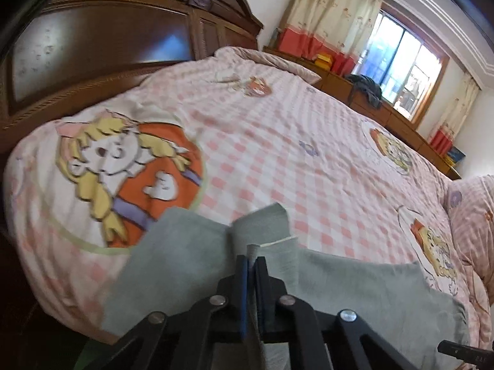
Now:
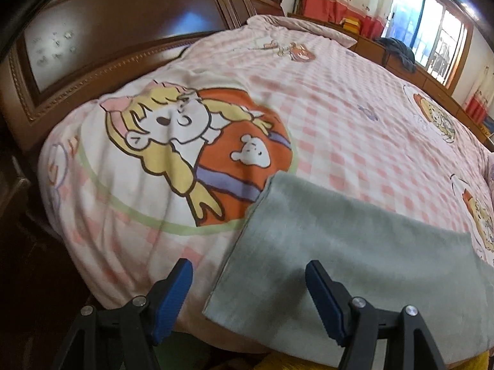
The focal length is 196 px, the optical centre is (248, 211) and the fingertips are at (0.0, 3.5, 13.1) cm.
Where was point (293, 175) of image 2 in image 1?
[186, 211]
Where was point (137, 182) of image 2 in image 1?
[70, 204]
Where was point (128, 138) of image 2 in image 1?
[70, 164]
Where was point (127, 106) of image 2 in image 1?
[77, 134]
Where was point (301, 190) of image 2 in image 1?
[191, 224]
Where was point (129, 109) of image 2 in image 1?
[76, 137]
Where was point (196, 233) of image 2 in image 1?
[103, 252]
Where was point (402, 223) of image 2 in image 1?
[308, 259]
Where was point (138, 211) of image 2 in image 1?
[66, 229]
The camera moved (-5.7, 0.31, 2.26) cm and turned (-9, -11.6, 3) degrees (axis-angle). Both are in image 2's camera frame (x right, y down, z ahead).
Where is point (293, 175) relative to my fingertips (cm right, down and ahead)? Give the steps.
In image 1: (186, 211)
Lens distortion: small
Corrected for the turn = (186, 211) rotated by (9, 11.6, -3) degrees = (226, 183)
Parallax in x = 226 - 293 = -67 px
Pixels from centre = 226 - 248 = -22 px
Depth = (focal length · move right - pixels from centre · move ahead) / parallax = (196 · (-5.7) - (-22) · 2.26) / (-67) = (-1117.2 - (-49.72)) / (-67) = -1067.48 / (-67) = 15.9 cm
Right of the camera = (x - centre x) · depth / focal length = (293 - 248) · 15.9 / 196 = 3.7 cm
Down from the camera = (y - centre y) · depth / focal length = (175 - 211) · 15.9 / 196 = -2.9 cm
From the fingertips = (right, down, depth) - fingertips = (3.7, -2.9, 15.9) - (0.0, 3.5, 13.1) = (3.7, -6.4, 2.8) cm
Is that point where the fingertips would close? no
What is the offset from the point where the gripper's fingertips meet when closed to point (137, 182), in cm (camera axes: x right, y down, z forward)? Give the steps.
In image 1: (70, 204)
Lens distortion: too large to triangulate
Depth by eye ≈ 14.7 cm
Right of the camera ≈ -9.5 cm
Down from the camera ≈ -2.5 cm
From the fingertips = (right, down, depth) - fingertips = (-9.5, -2.5, 14.7) - (0.0, 3.5, 13.1) = (-9.5, -6.0, 1.6) cm
Is that point where the fingertips would close? no
